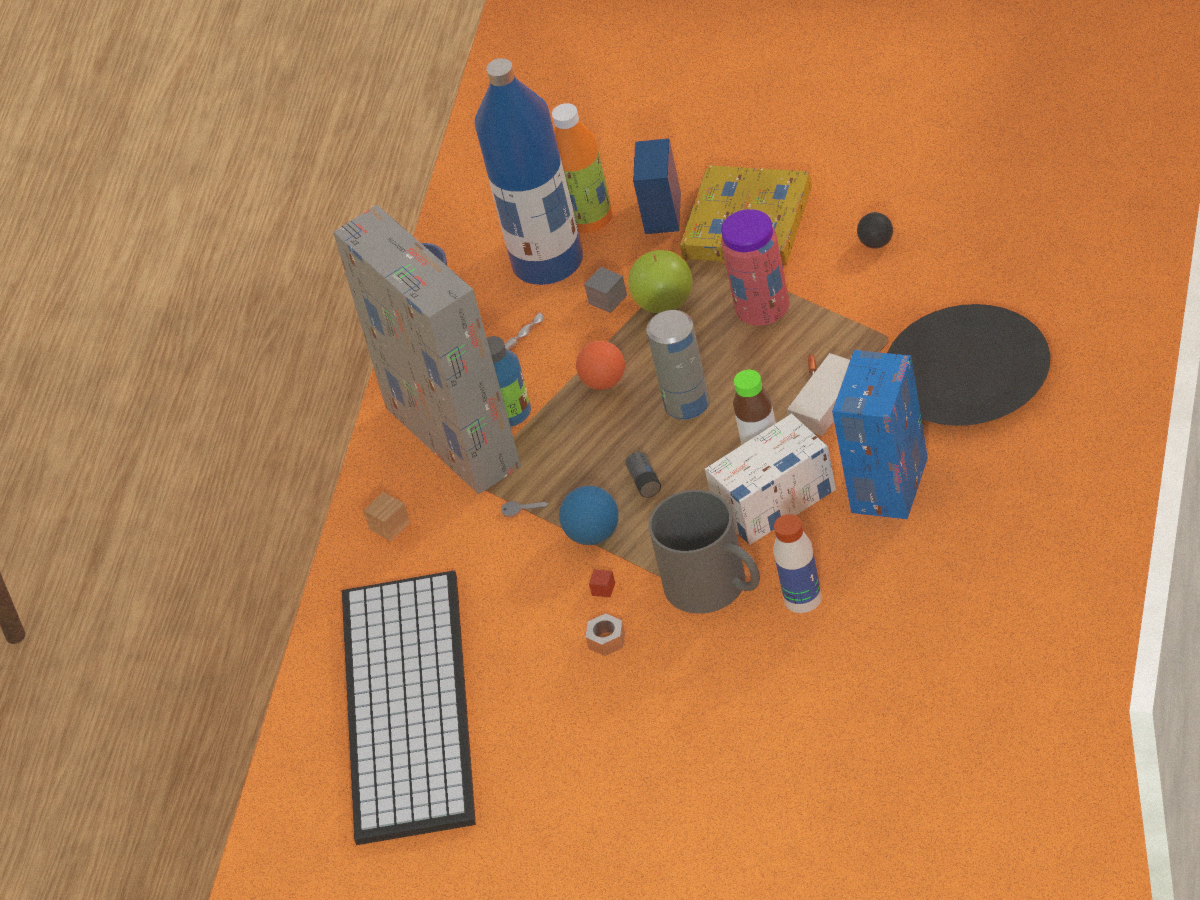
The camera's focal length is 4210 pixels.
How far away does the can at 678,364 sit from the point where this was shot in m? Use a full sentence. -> In camera coordinates, the can at 678,364 has a depth of 4.76m.
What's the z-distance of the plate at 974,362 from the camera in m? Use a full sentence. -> Relative to the camera, the plate at 974,362 sits at a depth of 4.81m.
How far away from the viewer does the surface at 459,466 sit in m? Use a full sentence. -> The range from the camera to the surface at 459,466 is 4.80m.
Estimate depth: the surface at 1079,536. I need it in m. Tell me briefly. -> The surface at 1079,536 is at a depth of 4.61m.
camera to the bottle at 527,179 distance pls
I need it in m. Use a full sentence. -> From the look of it, the bottle at 527,179 is 4.89m from the camera.
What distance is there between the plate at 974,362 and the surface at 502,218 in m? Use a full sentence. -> The segment joining the plate at 974,362 and the surface at 502,218 has a length of 0.59m.
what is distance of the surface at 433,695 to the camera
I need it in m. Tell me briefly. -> The surface at 433,695 sits 4.59m from the camera.
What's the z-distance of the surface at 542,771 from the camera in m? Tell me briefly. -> The surface at 542,771 appears at a camera distance of 4.51m.
